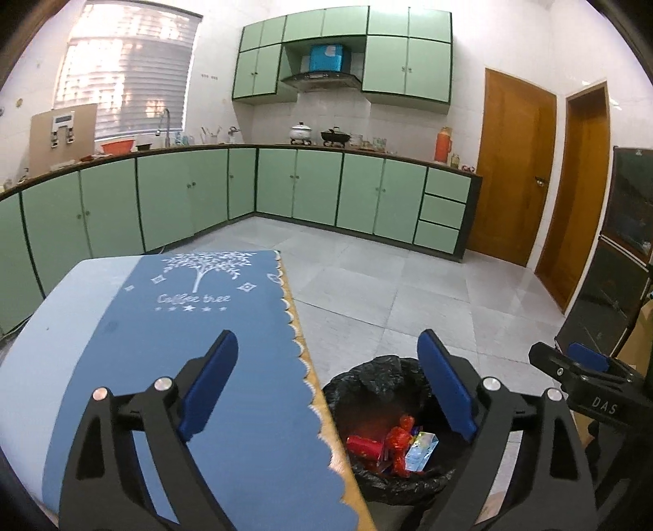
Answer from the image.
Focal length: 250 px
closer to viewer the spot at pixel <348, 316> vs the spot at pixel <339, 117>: the spot at pixel <348, 316>
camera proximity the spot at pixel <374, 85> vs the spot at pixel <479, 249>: the spot at pixel <374, 85>
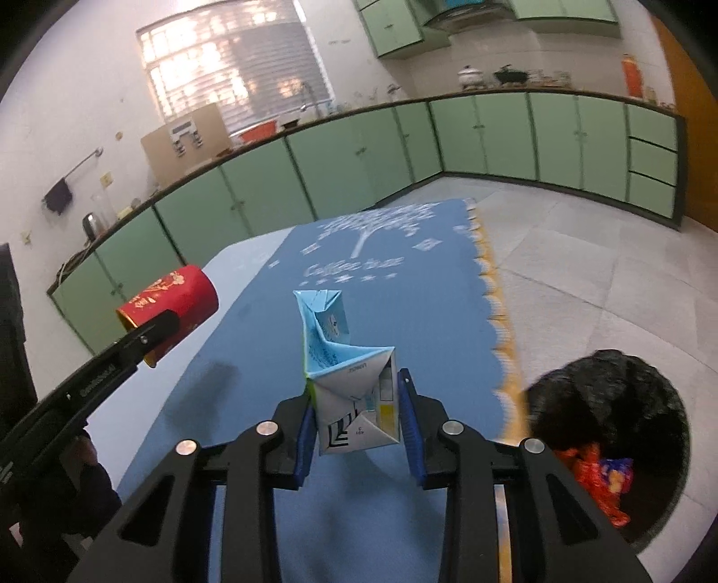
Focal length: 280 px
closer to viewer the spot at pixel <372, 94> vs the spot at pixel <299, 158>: the spot at pixel <299, 158>
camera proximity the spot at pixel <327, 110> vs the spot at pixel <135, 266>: the spot at pixel <135, 266>
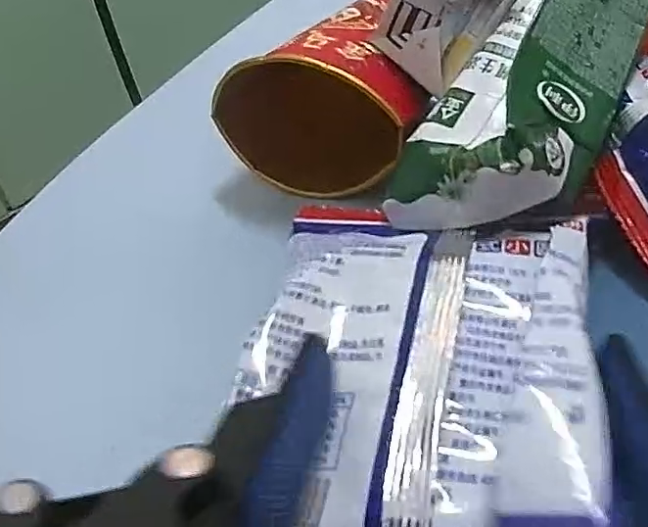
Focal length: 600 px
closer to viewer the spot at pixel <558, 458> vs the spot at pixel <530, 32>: the spot at pixel <558, 458>
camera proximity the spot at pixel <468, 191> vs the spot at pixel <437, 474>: the spot at pixel <437, 474>
